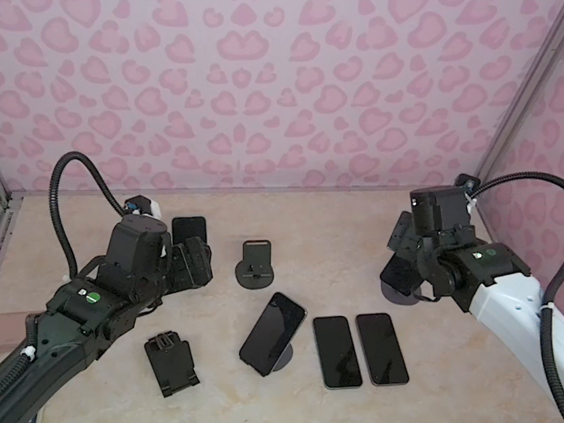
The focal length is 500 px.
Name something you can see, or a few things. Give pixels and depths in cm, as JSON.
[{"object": "purple phone", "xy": [336, 349], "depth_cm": 95.2}, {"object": "black round phone stand", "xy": [254, 273], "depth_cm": 102.3}, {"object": "silver-edged phone on round stand", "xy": [382, 356], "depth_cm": 94.7}, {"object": "black round stand, front middle", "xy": [286, 360], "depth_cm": 94.6}, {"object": "black folding stand, front", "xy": [170, 356], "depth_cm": 86.5}]
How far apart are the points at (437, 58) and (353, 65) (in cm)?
16.7
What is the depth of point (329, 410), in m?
0.89
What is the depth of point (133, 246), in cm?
56.9
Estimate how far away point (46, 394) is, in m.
0.50
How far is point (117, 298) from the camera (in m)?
0.56
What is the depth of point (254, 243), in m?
1.00
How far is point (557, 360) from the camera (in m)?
0.47
